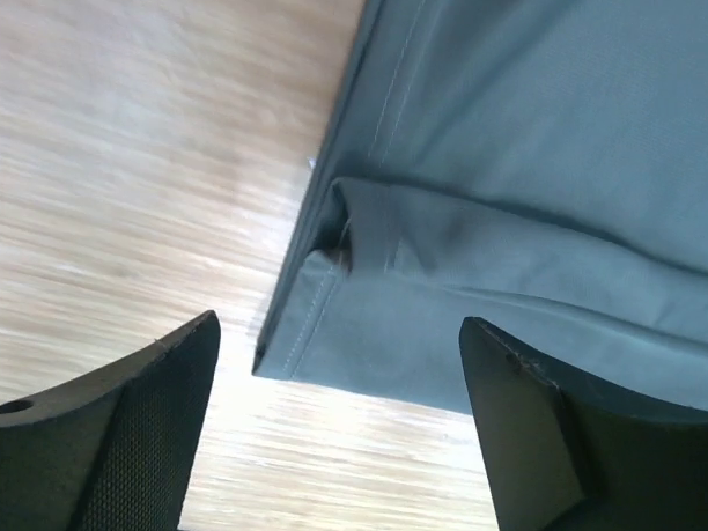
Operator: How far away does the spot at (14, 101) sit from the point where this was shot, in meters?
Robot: 0.158
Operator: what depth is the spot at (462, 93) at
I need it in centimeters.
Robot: 16.5
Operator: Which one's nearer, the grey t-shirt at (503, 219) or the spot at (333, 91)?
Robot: spot at (333, 91)
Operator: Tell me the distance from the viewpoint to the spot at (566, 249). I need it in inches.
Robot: 8.1
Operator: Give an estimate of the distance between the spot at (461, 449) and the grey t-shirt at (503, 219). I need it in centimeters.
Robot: 16.8
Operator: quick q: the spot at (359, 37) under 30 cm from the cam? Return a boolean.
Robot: true
